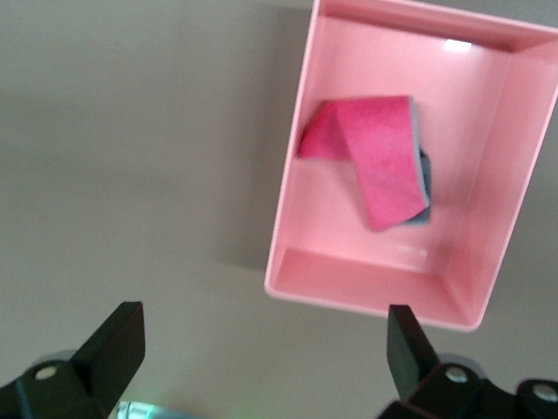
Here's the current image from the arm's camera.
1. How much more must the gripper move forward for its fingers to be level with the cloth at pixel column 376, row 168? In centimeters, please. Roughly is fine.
Around 30cm.
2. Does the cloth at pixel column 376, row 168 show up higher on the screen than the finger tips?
Yes.
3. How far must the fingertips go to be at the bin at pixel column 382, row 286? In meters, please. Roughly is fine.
Around 0.37m.
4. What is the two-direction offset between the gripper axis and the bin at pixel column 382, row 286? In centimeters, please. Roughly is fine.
Right 12cm and down 13cm.
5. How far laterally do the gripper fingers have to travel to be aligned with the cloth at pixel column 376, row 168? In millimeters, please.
Right 100mm.
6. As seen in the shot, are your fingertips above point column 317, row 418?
Yes.
